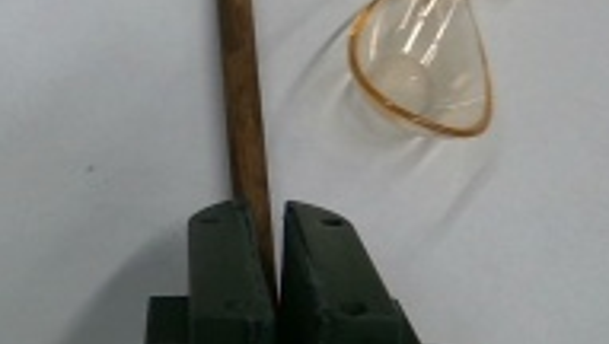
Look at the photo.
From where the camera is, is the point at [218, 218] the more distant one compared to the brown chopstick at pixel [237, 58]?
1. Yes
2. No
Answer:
2. No
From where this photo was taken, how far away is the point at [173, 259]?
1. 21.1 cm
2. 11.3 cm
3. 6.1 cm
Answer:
2. 11.3 cm
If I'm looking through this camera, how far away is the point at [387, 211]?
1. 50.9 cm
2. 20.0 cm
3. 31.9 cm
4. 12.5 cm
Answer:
4. 12.5 cm
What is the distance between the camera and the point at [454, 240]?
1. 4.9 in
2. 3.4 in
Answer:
1. 4.9 in
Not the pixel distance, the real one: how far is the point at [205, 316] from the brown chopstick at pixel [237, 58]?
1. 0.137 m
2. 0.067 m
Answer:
2. 0.067 m
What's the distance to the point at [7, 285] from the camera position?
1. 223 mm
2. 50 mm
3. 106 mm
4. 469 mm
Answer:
3. 106 mm
